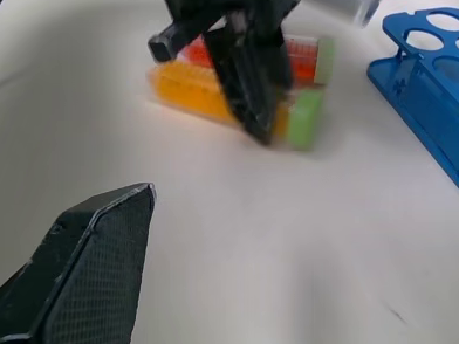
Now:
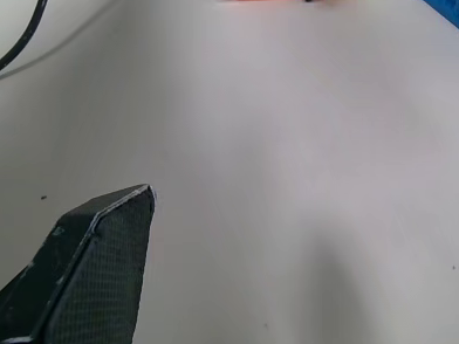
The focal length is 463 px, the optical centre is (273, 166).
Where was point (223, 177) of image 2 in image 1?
[154, 250]
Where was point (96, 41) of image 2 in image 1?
[46, 83]
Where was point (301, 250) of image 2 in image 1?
[220, 339]
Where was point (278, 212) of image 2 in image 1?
[203, 295]
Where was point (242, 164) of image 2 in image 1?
[176, 238]
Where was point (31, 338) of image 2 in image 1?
on the gripper
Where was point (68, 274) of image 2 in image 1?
on the gripper
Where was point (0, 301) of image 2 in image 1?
on the gripper
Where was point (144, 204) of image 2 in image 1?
on the gripper
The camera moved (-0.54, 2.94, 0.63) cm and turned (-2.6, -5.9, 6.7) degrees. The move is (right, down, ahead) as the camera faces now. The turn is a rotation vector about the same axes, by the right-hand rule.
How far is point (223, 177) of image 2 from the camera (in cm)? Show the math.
Match in image 1: (154, 250)
Lens distortion: small
Without the rotation = (154, 250) rotated by (2.6, 5.9, -6.7) degrees = (213, 237)
Parallax in y = 237 - 177 = 60 px
Pixels from centre = 237 - 166 = 71 px
Depth = (focal length * move down - pixels from centre * move ahead) / parallax = (463 * 2.94 - 71 * 0.63) / 60 = (1361.22 - 44.73) / 60 = 1316.49 / 60 = 21.9 cm
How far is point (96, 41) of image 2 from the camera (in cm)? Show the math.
Match in image 1: (46, 83)
Lens distortion: small
Without the rotation = (46, 83) rotated by (2.6, 5.9, -6.7) degrees = (92, 89)
Parallax in y = 89 - 41 = 48 px
Pixels from centre = 89 - 166 = -77 px
Depth = (focal length * move down - pixels from centre * move ahead) / parallax = (463 * 2.94 - (-77) * 0.63) / 48 = (1361.22 - (-48.51)) / 48 = 1409.73 / 48 = 29.4 cm
